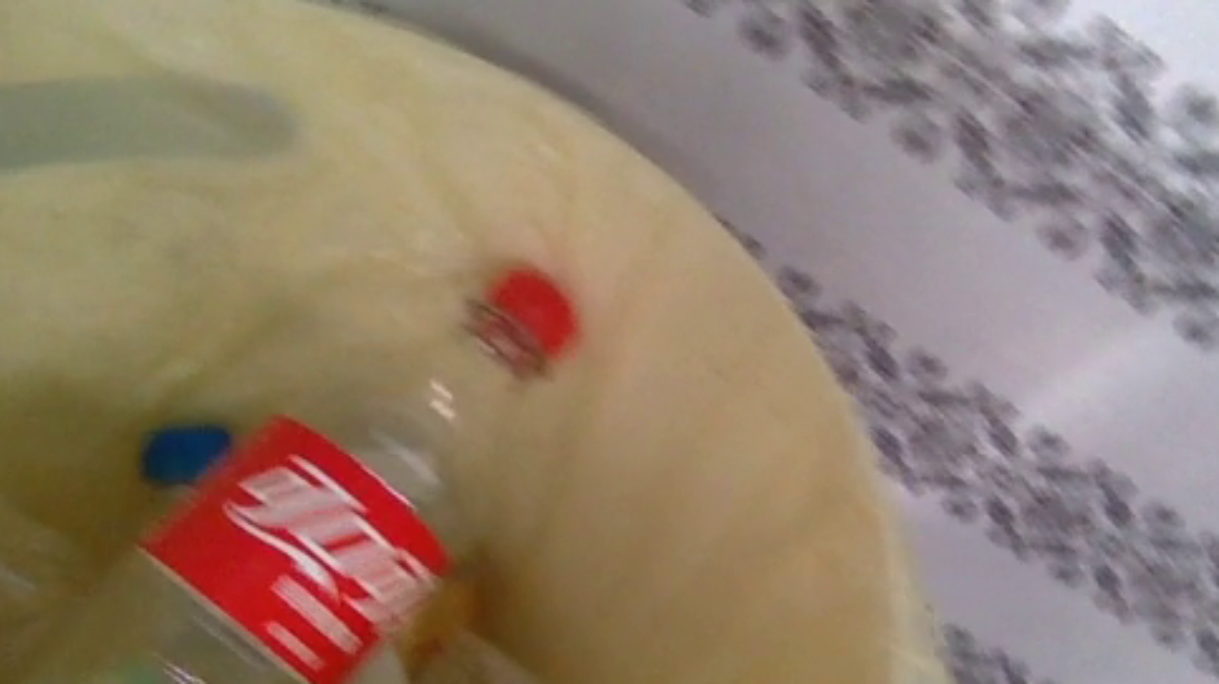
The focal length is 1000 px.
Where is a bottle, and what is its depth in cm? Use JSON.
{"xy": [253, 601], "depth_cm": 23.1}
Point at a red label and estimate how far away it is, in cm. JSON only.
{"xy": [291, 538], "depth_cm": 23.6}
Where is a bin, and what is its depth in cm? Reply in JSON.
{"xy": [203, 256], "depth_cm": 29.2}
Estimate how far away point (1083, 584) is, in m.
0.448
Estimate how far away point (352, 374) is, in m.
0.343
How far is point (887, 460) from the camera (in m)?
0.431
